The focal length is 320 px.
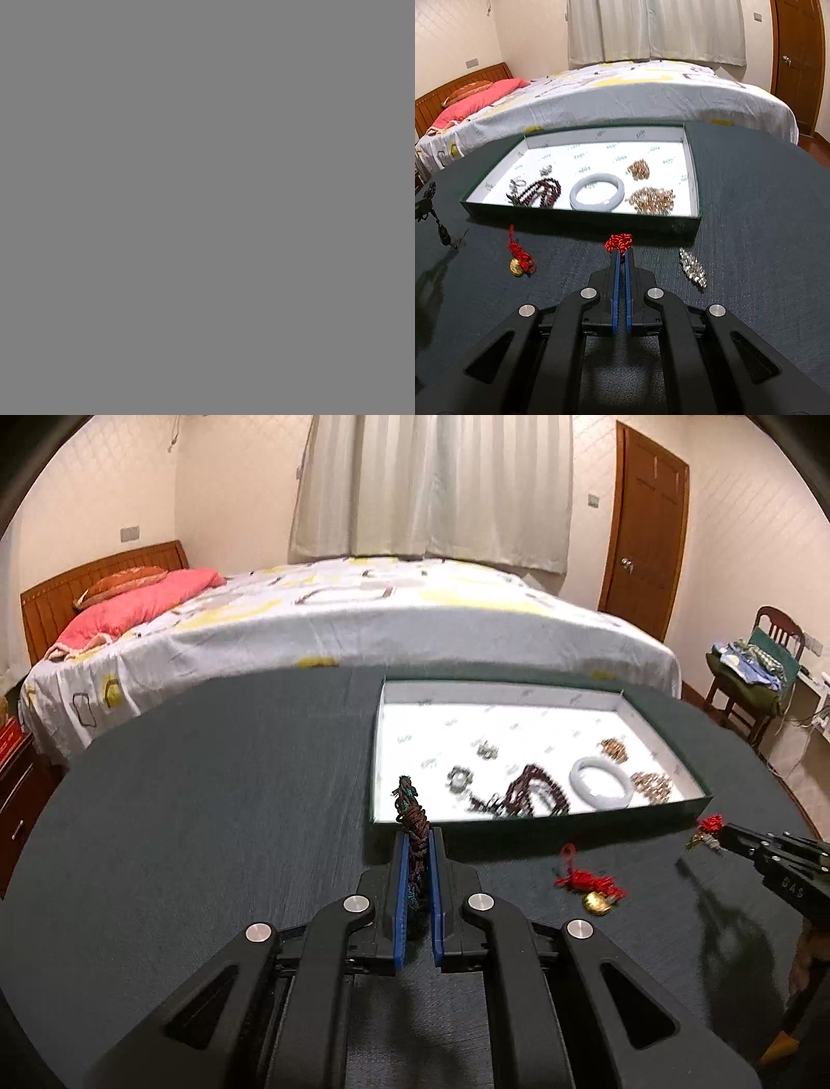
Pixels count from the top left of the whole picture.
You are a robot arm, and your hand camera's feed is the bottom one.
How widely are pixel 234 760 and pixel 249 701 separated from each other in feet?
0.477

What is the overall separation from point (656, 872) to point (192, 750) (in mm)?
486

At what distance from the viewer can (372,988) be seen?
0.468ft

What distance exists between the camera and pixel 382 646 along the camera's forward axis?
20.82 inches

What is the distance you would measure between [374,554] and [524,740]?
5.591 feet

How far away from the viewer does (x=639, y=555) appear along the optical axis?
150.2 cm

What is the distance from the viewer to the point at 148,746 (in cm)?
30.6

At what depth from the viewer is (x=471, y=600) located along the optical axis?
0.567 meters

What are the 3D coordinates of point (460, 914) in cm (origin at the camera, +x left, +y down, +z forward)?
(-1.1, 4.0, 7.6)

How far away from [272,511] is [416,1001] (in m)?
2.198

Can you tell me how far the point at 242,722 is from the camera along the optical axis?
35.6 centimetres

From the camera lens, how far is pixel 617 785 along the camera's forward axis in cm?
27.7

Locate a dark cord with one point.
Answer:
(413, 814)

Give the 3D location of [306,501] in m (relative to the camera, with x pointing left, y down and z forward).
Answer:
(0.639, -1.485, 1.270)

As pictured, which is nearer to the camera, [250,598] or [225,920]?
[225,920]

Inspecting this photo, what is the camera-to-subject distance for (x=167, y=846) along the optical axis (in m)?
0.199

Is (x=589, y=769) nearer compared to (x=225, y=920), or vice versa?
(x=225, y=920)

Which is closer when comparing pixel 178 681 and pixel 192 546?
pixel 178 681
